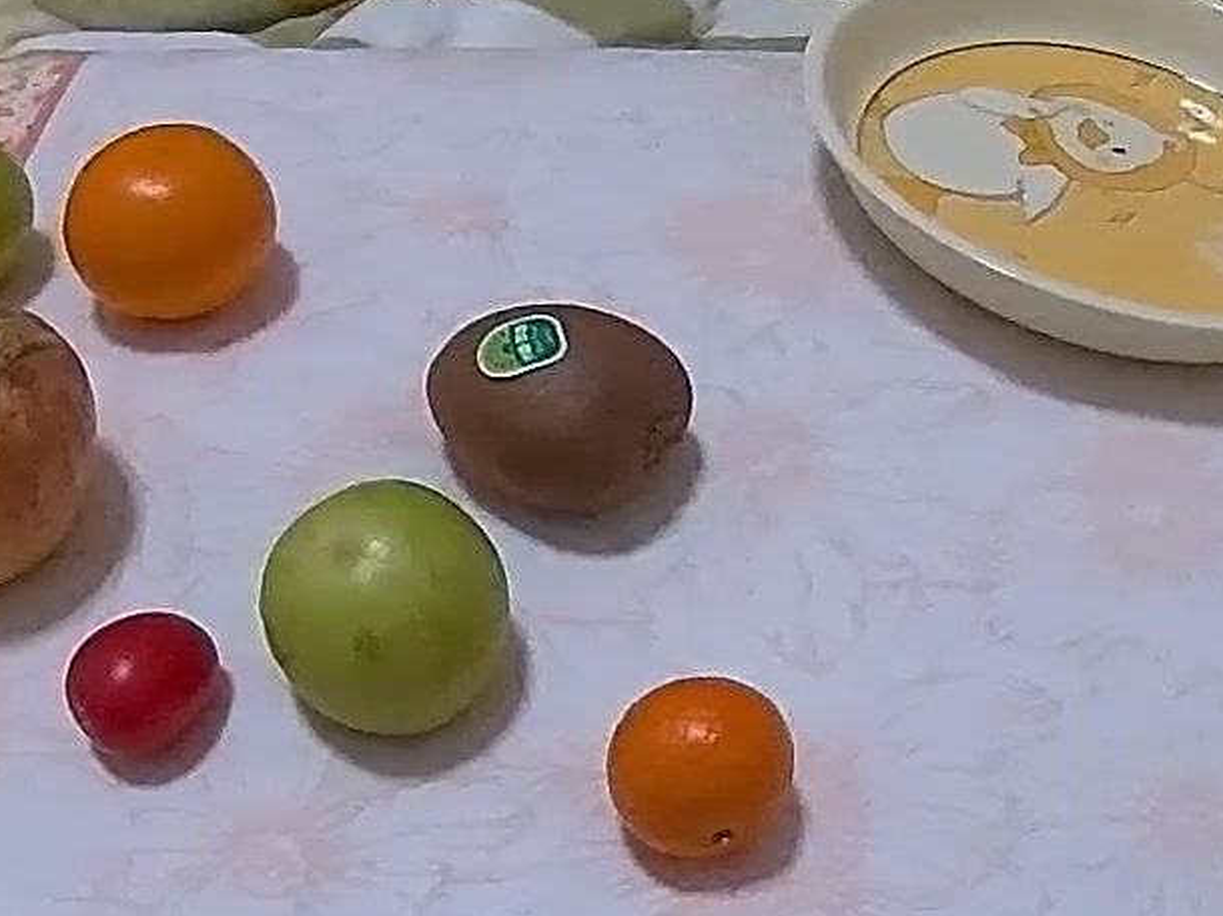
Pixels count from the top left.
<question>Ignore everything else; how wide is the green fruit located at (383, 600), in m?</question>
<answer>0.050 m</answer>
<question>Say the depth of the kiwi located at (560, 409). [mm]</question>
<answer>335 mm</answer>
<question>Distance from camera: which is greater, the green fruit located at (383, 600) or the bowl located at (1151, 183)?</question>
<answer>the bowl</answer>
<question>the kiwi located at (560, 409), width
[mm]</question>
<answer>60 mm</answer>
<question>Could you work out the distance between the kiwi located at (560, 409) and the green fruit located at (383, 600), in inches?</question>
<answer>2.7 in</answer>
